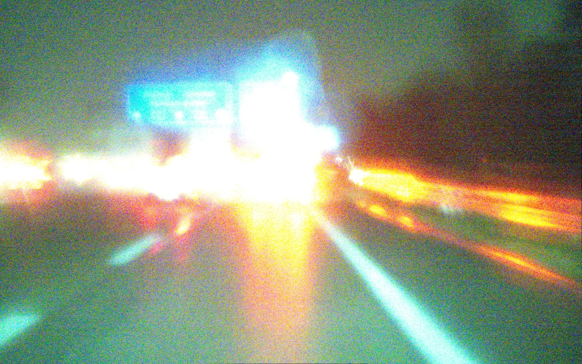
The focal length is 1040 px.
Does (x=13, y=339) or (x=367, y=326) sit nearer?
(x=13, y=339)

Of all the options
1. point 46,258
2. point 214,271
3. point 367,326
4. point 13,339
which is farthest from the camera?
point 46,258

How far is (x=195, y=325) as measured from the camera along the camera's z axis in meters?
9.82

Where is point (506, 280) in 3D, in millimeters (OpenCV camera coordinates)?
(2830, 1320, 13543)

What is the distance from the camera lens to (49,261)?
51.7ft

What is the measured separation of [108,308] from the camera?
35.7ft

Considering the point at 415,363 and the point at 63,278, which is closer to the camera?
the point at 415,363

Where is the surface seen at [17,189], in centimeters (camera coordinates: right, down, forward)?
(-1331, 53, 5083)

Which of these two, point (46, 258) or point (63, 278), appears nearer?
point (63, 278)

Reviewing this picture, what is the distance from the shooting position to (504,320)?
10315 mm

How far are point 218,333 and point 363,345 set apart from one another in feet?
4.57

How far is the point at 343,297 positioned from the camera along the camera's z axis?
12.0 meters

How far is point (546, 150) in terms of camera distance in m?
37.0

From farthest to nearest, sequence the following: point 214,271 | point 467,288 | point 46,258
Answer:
point 46,258, point 214,271, point 467,288

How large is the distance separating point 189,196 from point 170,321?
94.3 feet

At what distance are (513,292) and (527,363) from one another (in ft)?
15.6

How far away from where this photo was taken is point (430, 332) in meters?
9.49

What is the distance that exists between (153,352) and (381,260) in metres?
8.06

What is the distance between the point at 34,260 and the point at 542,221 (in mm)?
9510

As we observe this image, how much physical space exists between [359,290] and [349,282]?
3.56 ft

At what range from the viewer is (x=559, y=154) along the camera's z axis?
38.2 meters

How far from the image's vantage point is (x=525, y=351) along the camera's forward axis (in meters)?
8.52

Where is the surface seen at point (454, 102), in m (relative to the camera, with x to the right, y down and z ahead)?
(6.10, -2.76, 38.28)
